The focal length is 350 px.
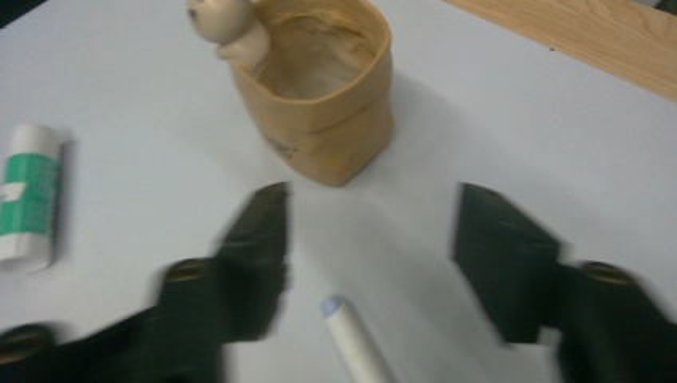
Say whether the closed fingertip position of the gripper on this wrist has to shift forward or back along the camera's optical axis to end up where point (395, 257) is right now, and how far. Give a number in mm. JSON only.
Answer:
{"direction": "forward", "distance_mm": 68}

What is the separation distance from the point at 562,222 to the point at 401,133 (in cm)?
9.9

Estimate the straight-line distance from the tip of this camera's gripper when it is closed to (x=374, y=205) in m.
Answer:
0.083

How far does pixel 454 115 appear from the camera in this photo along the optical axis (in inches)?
8.39

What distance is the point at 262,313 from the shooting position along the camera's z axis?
7.6cm

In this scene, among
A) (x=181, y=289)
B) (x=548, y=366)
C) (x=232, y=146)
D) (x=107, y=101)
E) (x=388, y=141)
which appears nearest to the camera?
(x=181, y=289)

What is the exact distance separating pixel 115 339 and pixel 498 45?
0.258 meters

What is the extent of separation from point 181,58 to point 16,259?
172mm

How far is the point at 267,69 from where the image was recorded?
16.3 centimetres

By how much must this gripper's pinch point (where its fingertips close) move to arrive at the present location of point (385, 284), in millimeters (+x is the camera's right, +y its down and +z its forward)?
(15, 41, 62)

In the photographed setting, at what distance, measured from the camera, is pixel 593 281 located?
0.063m

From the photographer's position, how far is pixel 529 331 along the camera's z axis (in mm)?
73

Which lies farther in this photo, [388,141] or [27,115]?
[27,115]

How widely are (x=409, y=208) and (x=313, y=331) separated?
81 mm

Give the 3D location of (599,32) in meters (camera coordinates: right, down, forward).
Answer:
(0.190, -0.115, 0.250)

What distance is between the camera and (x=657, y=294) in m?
0.156

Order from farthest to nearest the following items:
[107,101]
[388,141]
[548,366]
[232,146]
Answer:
[107,101], [232,146], [388,141], [548,366]

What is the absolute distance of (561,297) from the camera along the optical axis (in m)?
0.068

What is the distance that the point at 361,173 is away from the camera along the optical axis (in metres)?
0.204

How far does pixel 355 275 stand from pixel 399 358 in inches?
1.72

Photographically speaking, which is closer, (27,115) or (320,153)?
(320,153)

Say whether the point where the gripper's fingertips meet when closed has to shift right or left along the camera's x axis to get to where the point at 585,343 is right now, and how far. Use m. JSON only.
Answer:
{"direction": "right", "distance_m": 0.032}

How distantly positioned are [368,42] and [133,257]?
17.7 centimetres

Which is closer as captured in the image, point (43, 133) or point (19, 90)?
point (43, 133)

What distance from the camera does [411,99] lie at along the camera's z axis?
223 mm

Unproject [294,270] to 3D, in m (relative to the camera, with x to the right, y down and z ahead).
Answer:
(-0.023, 0.042, 0.185)

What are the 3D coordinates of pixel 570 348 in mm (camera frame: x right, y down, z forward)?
(42, 28, 62)
